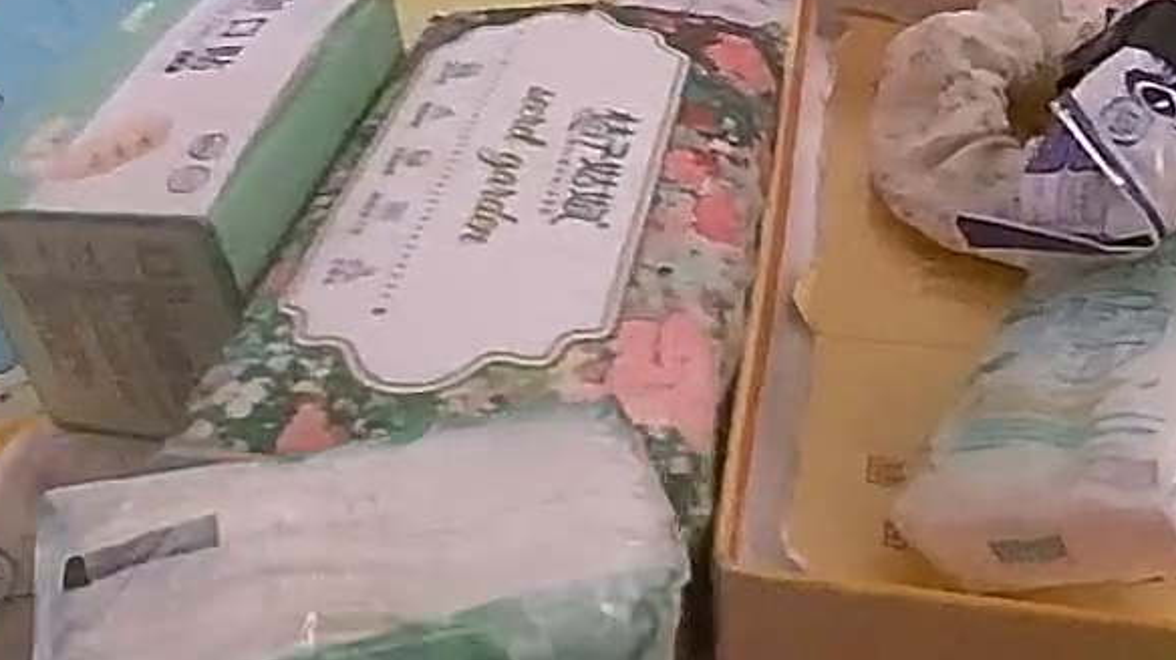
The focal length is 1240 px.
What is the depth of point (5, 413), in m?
0.29
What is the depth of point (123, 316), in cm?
24.5
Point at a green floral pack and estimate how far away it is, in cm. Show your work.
Position in the image: (540, 224)
Edge pixels: (311, 206), (745, 286)
Size in the image = sqrt((745 - 311)^2 + (286 - 206)^2) = 441 px
Actual size ≈ 8.0 cm
Depth = focal length * actual size / size in the image = 1240 * 8.0 / 441 = 22.5 cm
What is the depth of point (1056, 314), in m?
0.20
